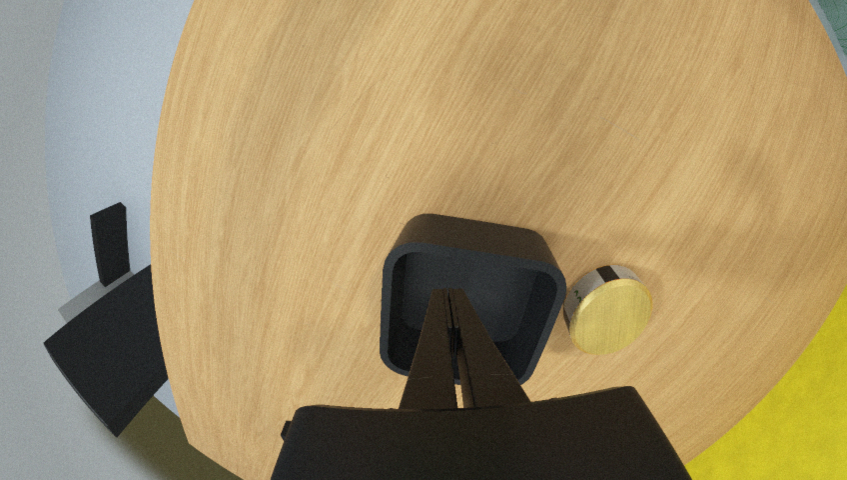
The left/right gap between the gripper fingers and the bin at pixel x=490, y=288 measures 5 centimeters right.
For the TCP to aim directly at the can, the required in-plane correction is 15 centimeters right and 6 centimeters down.
To bring the tool in line with the spot at pixel x=287, y=202, nudge it left.
The lateral offset of the spot at pixel x=490, y=315 from the gripper fingertips is 5 centimeters right.
